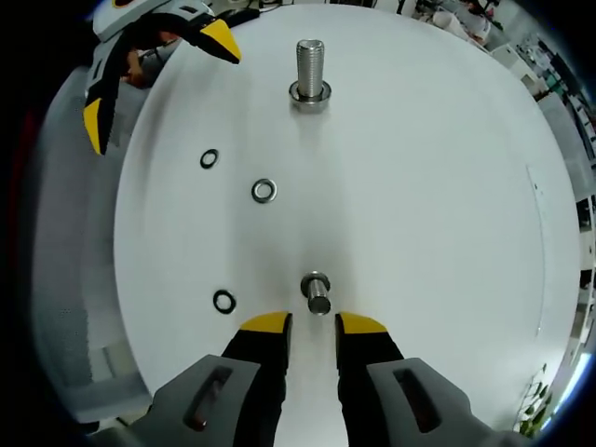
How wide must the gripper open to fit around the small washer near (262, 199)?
0.7 in
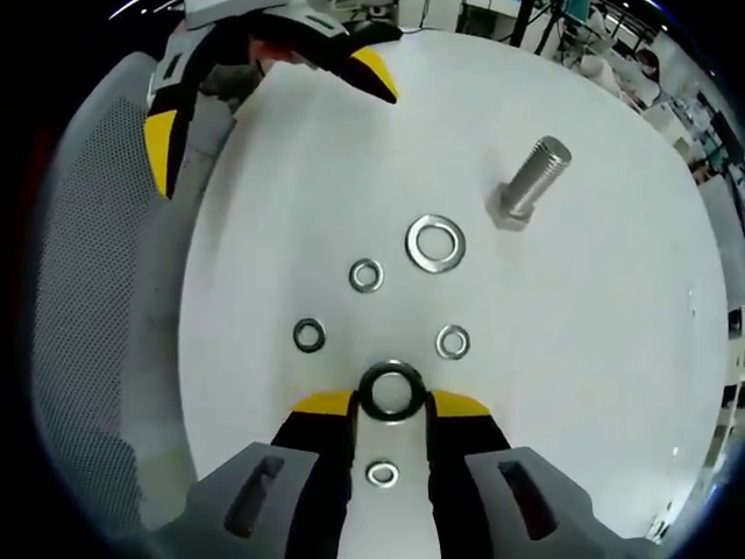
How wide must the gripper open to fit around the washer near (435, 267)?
1.4 in
